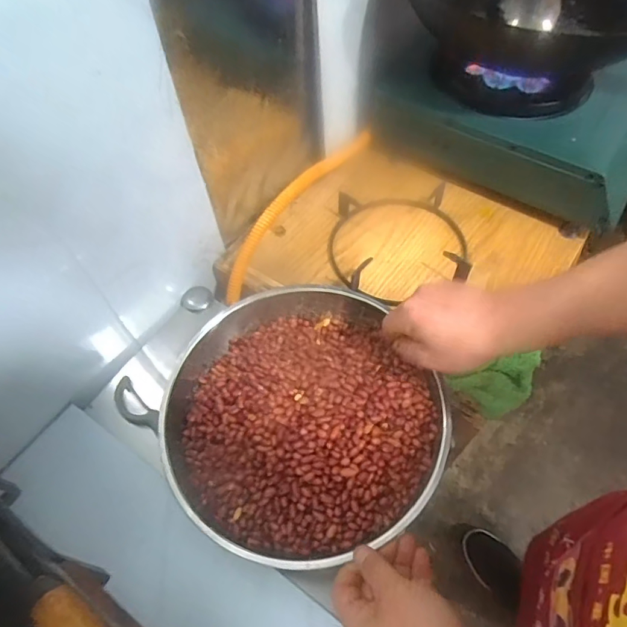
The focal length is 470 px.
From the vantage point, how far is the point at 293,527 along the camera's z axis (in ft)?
1.39

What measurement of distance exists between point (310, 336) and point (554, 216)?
1.289ft

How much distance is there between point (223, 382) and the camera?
0.50 meters

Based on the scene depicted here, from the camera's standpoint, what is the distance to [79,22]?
0.37 metres

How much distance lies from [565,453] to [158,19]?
1.39 meters

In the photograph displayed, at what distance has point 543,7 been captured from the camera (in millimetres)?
588

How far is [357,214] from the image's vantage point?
2.284 ft

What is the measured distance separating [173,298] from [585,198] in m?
0.55

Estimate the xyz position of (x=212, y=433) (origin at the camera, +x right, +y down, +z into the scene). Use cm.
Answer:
(-10.0, 11.9, 46.8)

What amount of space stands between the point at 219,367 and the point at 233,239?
218mm

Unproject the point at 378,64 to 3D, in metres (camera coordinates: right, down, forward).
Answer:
(0.090, -0.341, 0.646)

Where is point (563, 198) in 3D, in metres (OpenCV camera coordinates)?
(0.328, -0.150, 0.617)

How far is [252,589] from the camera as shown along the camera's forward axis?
0.44 m

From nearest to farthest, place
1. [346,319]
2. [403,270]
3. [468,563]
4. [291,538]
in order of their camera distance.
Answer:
1. [291,538]
2. [346,319]
3. [403,270]
4. [468,563]

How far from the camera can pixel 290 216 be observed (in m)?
0.70

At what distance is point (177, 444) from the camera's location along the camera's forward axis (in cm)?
48.8

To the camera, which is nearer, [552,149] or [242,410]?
[242,410]

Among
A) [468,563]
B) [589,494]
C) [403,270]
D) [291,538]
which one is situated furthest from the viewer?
[589,494]

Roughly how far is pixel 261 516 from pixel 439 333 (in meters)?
0.23

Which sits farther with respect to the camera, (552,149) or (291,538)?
(552,149)

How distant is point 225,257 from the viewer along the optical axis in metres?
0.66

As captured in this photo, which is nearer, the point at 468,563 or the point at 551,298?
the point at 551,298

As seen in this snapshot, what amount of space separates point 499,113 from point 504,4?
0.13 m
